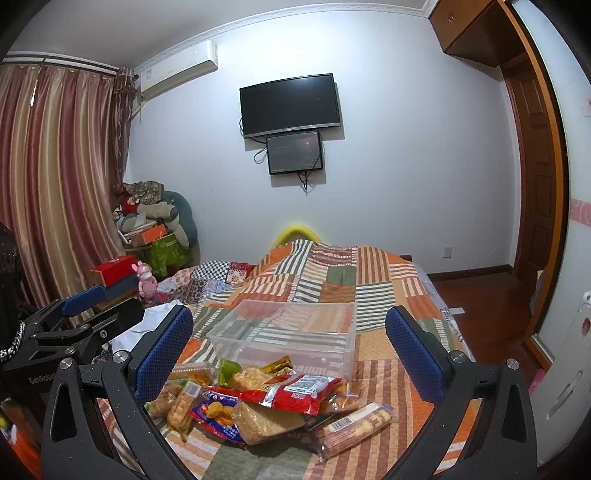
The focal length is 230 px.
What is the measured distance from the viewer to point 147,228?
152.8 centimetres

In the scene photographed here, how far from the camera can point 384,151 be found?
58.33 inches

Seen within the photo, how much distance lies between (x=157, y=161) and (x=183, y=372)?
2125mm

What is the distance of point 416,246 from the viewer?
164.2 centimetres

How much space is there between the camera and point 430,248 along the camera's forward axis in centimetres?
162.2

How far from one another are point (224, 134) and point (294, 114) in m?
0.603

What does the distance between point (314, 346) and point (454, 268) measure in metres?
1.856

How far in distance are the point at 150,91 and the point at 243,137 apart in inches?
47.75

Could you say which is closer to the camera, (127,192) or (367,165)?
(367,165)

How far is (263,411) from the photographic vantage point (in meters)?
0.209

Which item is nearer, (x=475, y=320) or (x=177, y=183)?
(x=475, y=320)

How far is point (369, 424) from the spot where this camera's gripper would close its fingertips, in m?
0.223

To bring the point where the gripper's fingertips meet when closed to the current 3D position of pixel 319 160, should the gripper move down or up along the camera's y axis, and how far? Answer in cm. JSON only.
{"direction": "up", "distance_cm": 63.1}

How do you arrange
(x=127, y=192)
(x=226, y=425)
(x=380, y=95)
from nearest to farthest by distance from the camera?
(x=226, y=425), (x=380, y=95), (x=127, y=192)

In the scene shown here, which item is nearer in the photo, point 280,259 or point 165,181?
point 280,259

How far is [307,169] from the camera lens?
156.1 cm

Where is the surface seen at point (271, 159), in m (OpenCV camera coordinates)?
(-0.128, -0.620, 1.580)

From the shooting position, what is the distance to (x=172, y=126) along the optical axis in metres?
1.707

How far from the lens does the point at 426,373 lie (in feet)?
0.215

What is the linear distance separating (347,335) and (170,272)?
1305 millimetres

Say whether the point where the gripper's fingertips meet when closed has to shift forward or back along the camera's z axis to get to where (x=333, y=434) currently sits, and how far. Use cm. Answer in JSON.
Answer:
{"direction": "forward", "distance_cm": 6.9}

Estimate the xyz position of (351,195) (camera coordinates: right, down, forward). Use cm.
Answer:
(46.4, -36.5, 163.1)

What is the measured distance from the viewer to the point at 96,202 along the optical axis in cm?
137.4

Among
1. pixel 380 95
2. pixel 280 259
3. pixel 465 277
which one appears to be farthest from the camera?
pixel 465 277

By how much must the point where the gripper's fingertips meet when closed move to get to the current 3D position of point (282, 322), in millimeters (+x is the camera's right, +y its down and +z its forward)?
(-16, 142, 374)

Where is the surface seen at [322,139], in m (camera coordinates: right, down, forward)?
(0.245, -0.779, 1.542)

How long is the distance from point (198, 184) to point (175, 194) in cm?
24.0
